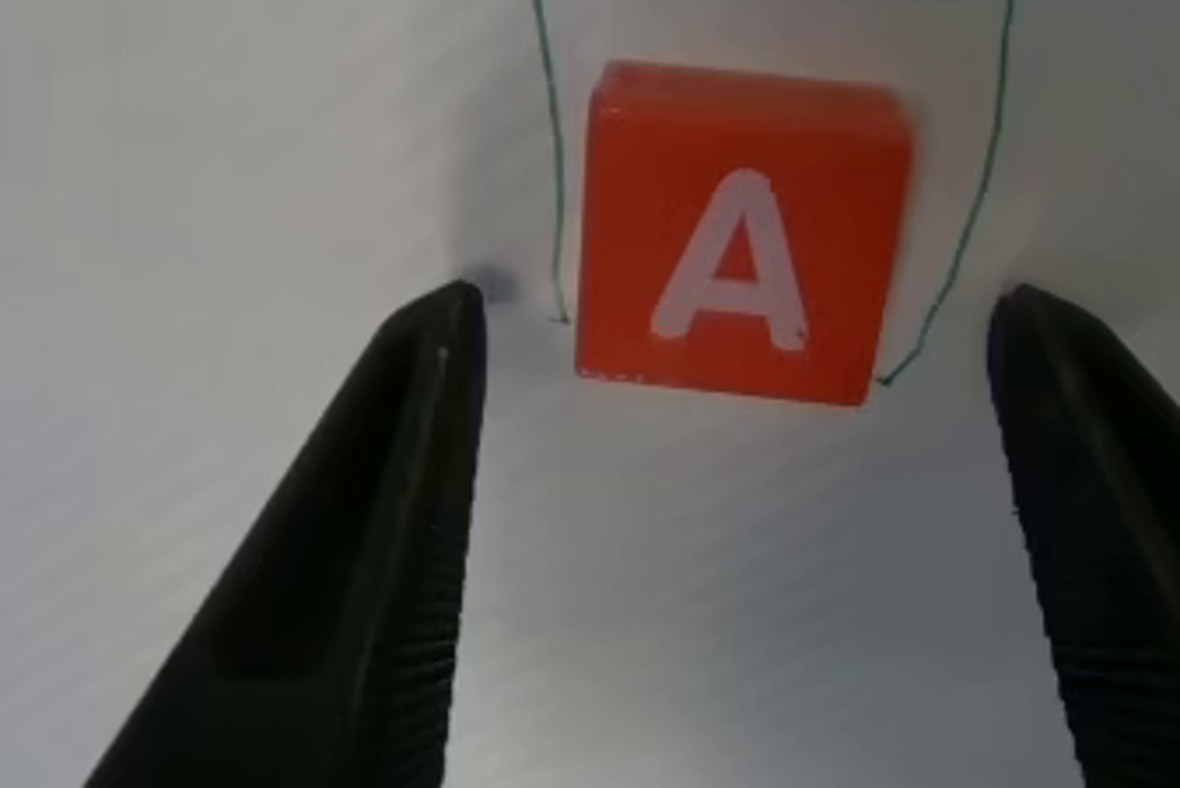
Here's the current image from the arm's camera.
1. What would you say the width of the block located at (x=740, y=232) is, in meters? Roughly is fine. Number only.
0.03
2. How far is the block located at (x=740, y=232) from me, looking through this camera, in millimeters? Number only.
105
